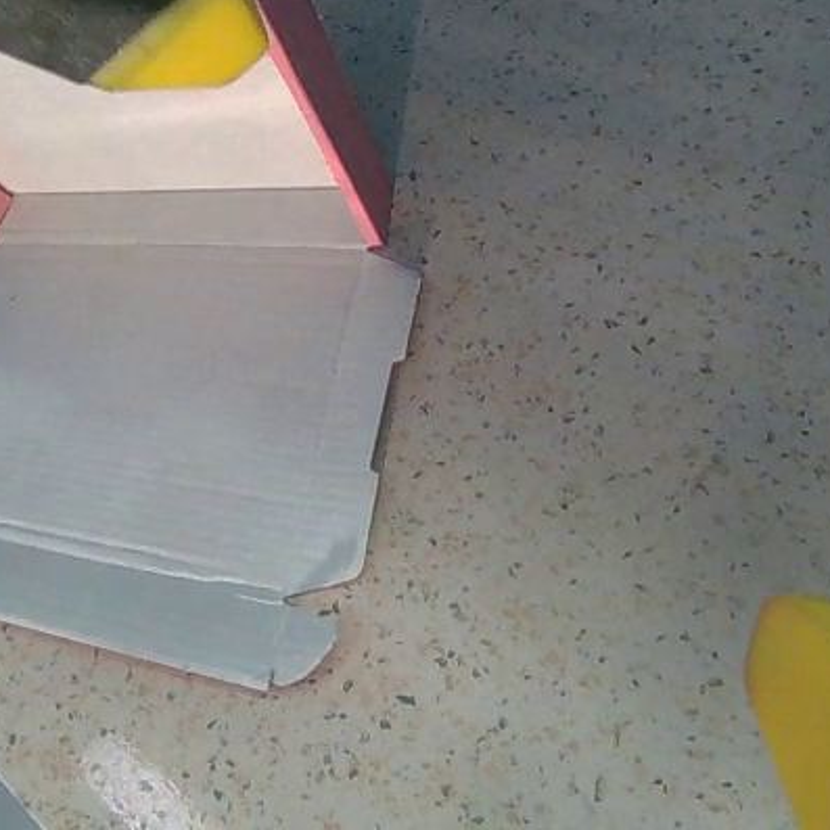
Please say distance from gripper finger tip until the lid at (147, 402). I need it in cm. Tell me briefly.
Distance from the fingertips to the lid at (147, 402): 22.9 centimetres.
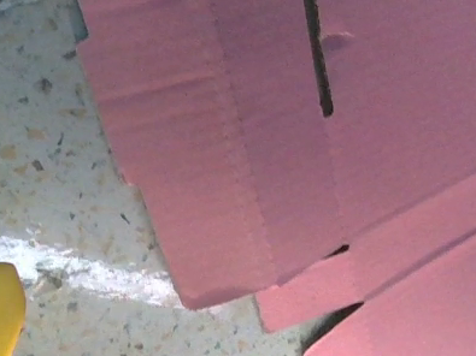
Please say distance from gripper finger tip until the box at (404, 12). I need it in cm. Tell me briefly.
Distance from the fingertips to the box at (404, 12): 10.0 centimetres.
